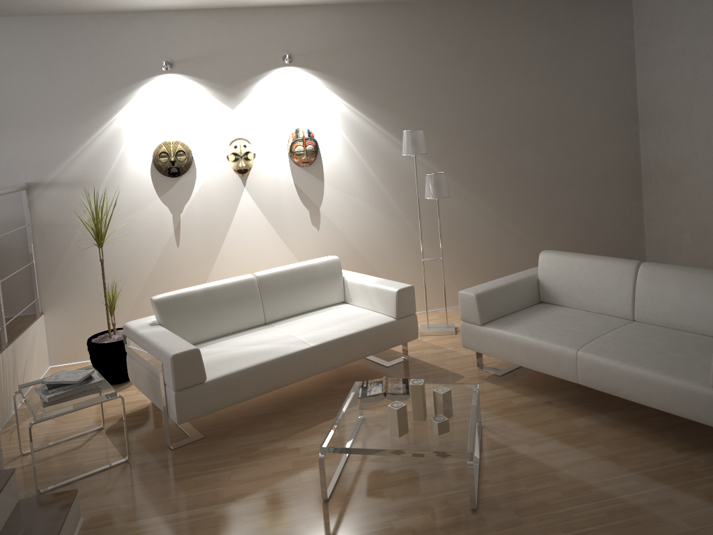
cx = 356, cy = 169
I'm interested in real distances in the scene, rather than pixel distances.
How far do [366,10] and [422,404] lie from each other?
346 cm

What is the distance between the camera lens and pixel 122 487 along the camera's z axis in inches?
121

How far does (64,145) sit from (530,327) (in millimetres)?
3775

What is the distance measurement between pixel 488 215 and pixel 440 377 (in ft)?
6.37

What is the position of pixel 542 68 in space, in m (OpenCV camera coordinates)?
(1.73, -0.94, 5.69)

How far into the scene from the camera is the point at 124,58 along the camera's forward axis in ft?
16.2

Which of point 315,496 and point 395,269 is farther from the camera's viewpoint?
point 395,269

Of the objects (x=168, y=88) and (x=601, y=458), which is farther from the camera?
(x=168, y=88)

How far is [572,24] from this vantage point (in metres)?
5.73

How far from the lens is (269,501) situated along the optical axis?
9.36 ft

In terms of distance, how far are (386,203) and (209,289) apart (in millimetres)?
1893

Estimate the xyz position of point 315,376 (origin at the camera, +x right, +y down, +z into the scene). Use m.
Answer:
(-0.29, 1.45, 4.29)

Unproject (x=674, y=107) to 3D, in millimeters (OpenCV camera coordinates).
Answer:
(2834, -555, 5437)

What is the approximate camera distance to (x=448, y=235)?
5.57m

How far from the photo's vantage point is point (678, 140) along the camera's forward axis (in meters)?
5.43

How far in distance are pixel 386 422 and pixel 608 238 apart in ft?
12.3

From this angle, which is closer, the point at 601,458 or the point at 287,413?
the point at 601,458

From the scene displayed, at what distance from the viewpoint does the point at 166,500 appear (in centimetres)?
293

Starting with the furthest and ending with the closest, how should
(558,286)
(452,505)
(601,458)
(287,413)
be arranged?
1. (558,286)
2. (287,413)
3. (601,458)
4. (452,505)

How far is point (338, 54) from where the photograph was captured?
529cm

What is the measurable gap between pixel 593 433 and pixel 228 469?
6.31 ft

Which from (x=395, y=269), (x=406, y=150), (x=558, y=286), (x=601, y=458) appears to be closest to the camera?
(x=601, y=458)

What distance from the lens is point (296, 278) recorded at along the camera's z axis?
14.7 feet
